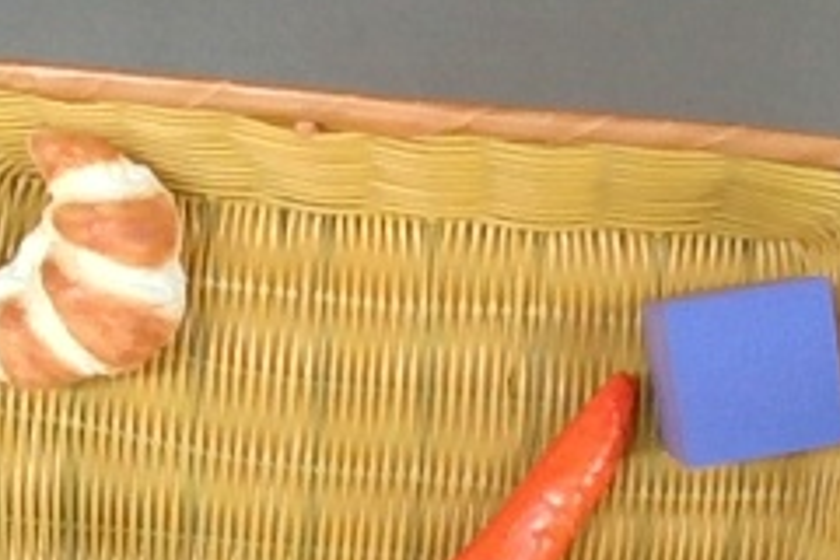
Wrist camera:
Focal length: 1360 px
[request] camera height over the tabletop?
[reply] 55.1 centimetres.
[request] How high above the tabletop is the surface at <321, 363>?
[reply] 0.0 centimetres.
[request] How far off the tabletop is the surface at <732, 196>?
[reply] 3.8 centimetres.
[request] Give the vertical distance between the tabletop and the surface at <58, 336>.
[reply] 5.0 centimetres.
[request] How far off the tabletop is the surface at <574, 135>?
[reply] 6.5 centimetres.
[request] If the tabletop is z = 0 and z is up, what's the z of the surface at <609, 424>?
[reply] 3.0 centimetres.
